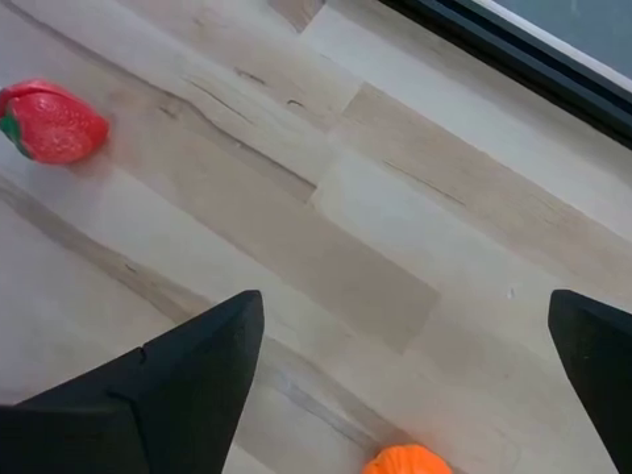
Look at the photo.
The red fruit seen at (52, 124) is on the left or the right of the end effector? Left, I think.
how much further forward from fingertips to the red fruit seen at (52, 124) 141 mm.
